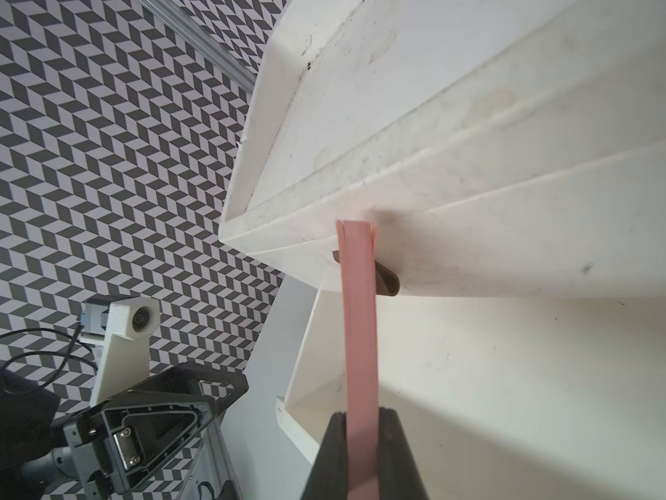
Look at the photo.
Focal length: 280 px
Q: Is the note seen at column 355, row 312 in front of pixel column 212, row 470, as seen from the camera? (Y/N)
A: Y.
Q: Pixel column 442, row 179 or pixel column 465, row 269: which one is nearer the camera?
A: Pixel column 442, row 179.
Q: Which sits closer to the camera, pixel column 237, row 123 or pixel column 386, row 393, in this frame?
A: Pixel column 386, row 393.
Q: Can you estimate how far the note seen at column 355, row 312 is from pixel column 442, row 179? I need it in inches.
A: 1.5 inches.
Q: Which is farther from the spot the photo was taken from, pixel column 509, row 193 or pixel column 176, row 23?
A: Pixel column 176, row 23.
Q: Now find how far pixel column 176, row 23 is from pixel column 212, row 470. I need it in inches.
A: 32.0 inches.
